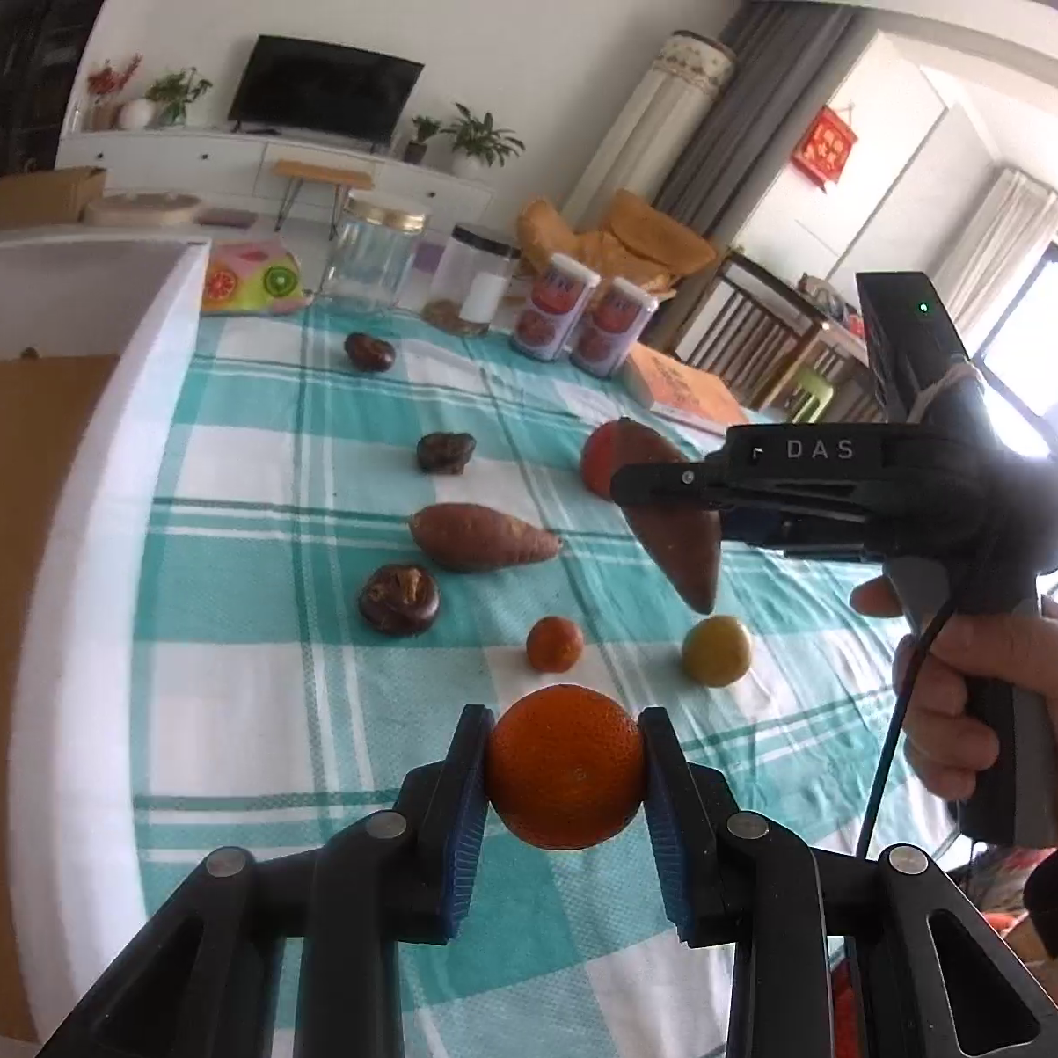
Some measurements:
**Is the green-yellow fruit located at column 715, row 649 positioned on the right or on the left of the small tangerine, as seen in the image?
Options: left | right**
right

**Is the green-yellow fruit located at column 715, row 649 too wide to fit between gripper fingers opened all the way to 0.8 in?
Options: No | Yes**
Yes

